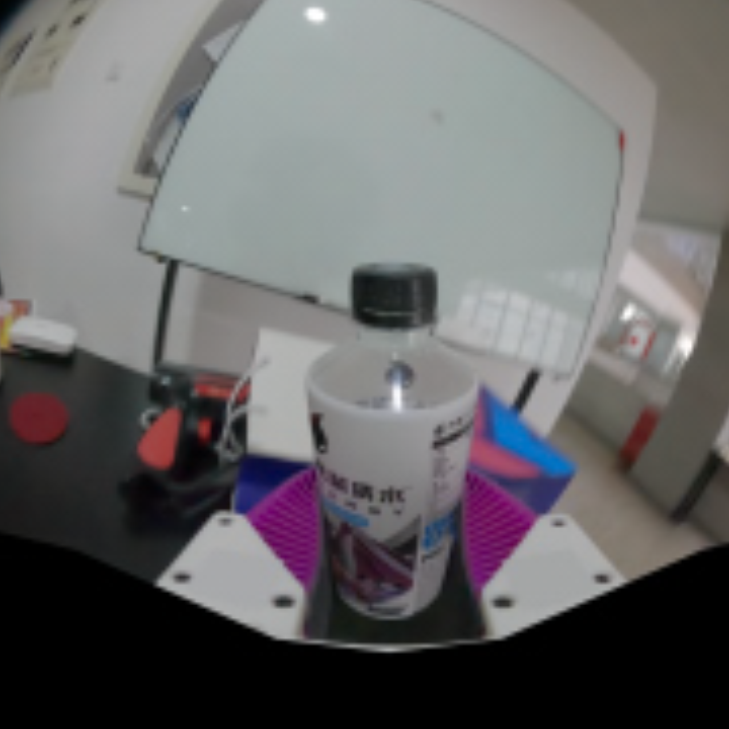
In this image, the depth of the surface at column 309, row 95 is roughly 59.9 cm.
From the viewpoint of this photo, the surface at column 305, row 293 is 72.2 cm away.
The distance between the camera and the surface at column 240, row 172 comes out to 62.5 cm.
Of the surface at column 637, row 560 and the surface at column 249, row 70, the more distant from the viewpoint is the surface at column 637, row 560.
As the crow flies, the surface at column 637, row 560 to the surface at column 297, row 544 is 260.5 cm.
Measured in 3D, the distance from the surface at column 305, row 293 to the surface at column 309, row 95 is 44.9 cm.
